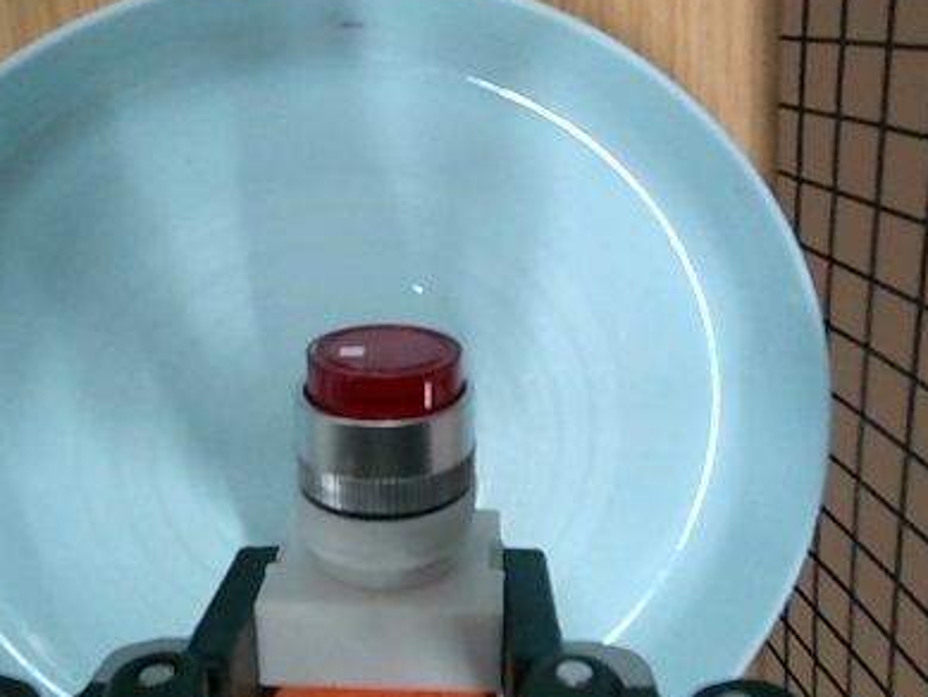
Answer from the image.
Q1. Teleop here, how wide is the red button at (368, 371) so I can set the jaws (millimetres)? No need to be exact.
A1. 22 millimetres

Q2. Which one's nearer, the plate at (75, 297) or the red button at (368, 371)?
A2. the red button

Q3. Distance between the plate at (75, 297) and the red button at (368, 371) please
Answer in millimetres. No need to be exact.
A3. 67 millimetres

